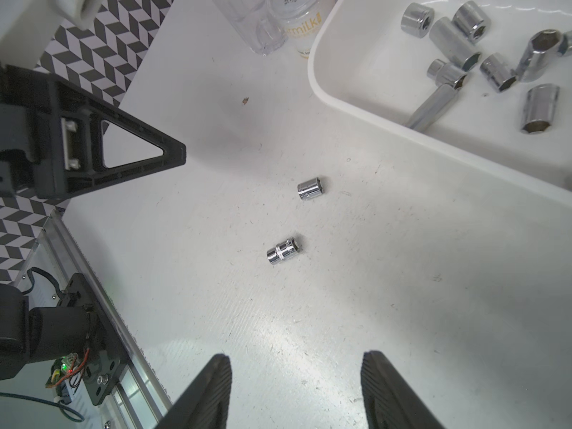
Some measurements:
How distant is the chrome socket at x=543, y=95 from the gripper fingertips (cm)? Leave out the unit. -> 23.8
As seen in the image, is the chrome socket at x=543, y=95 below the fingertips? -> no
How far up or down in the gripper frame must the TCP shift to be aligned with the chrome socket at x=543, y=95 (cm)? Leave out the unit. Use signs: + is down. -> -8.7
